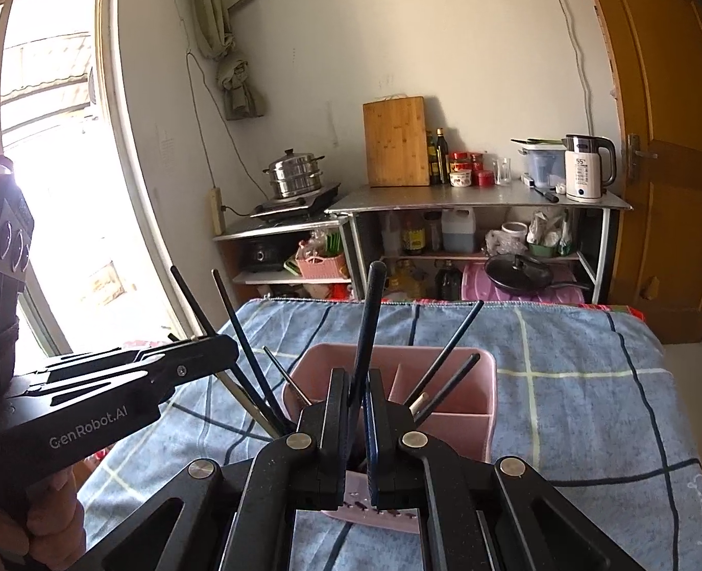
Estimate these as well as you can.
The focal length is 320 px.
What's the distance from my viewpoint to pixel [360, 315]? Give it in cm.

53.8

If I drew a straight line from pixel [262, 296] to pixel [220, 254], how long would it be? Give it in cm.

37.9

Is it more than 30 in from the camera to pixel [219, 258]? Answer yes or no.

yes

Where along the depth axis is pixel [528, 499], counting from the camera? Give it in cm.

5.0

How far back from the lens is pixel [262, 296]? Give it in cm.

178.9

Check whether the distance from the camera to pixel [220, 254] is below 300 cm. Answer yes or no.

yes

